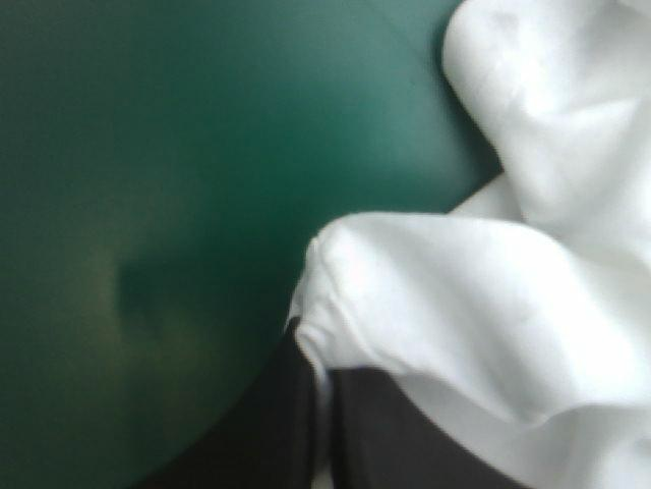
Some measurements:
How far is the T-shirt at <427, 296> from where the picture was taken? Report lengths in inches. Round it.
4 inches.

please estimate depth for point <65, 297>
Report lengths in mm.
125 millimetres.

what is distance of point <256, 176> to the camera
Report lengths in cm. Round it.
12 centimetres.

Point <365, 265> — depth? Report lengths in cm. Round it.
11 centimetres.

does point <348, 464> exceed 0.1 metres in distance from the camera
No.

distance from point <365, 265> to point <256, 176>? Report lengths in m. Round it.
0.03 metres.

